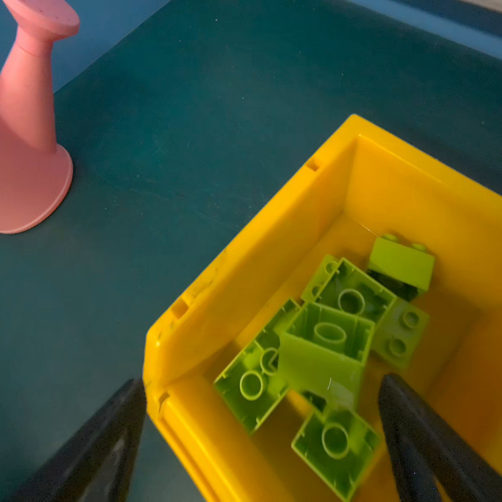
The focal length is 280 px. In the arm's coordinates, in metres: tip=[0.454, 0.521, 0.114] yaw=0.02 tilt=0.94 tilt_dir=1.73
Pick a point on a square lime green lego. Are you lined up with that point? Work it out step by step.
Square lime green lego: pixel (336, 441)
Where the gripper would land, going straight down: (280, 401)
Error right in the picture ≈ 0.028 m
Error up in the picture ≈ -0.016 m
Picture right, in the arm's axes = (cos(yaw), sin(yaw)) = (cos(0.02), sin(0.02)) = (1.000, 0.020)
Picture up, in the arm's axes = (-sin(yaw), cos(yaw)) = (-0.020, 1.000)
Move = error right · picture right + error up · picture up = 0.028 · (1.000, 0.020) + (-0.016) · (-0.020, 1.000) = (0.028, -0.015) m
Goal = tip + move = (0.454, 0.521) + (0.028, -0.015) = (0.482, 0.506) m
Length of the move = √(0.028² + (-0.015)²) = 0.032 m
Lined up (within 0.02 m)? 0.032 ≥ 0.02, so no
